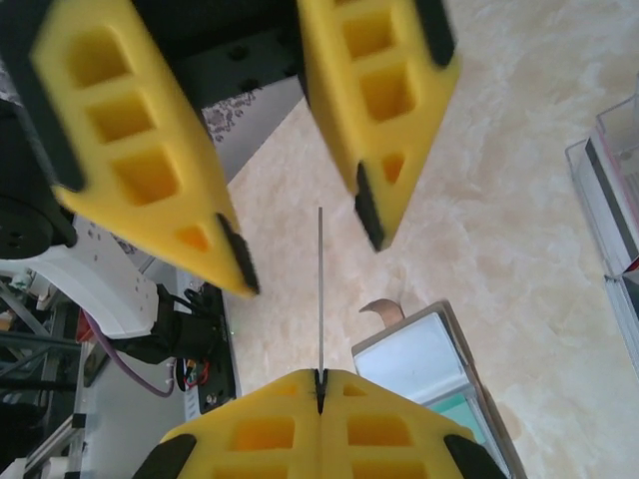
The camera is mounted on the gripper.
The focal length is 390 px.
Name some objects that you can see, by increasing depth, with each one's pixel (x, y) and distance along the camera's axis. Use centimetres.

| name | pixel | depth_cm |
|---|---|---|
| clear plastic box | [622, 290] | 21.8 |
| clear plastic box | [618, 125] | 26.1 |
| clear plastic box | [604, 229] | 26.2 |

